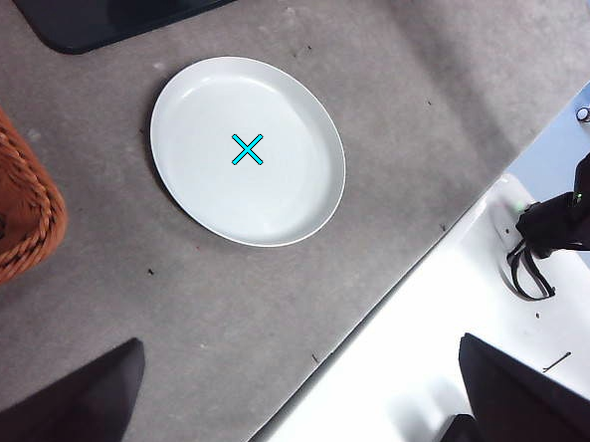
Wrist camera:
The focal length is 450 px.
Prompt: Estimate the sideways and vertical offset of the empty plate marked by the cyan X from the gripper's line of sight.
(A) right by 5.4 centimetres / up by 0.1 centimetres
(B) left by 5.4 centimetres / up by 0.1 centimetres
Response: B

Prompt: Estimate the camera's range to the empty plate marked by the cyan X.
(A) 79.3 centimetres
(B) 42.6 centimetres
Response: B

